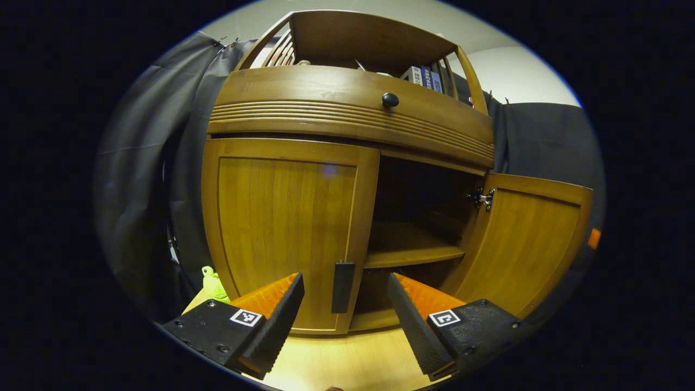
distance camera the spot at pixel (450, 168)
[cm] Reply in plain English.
Roughly 25.2 centimetres.
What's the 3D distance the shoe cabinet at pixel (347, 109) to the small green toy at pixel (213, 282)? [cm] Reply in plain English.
approx 53.1 centimetres
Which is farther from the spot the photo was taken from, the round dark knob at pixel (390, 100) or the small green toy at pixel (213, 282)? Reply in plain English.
The small green toy is the more distant one.
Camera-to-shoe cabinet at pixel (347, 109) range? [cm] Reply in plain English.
Looks like 20.3 centimetres.
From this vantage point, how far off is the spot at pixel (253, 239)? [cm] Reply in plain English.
Approximately 22.5 centimetres.
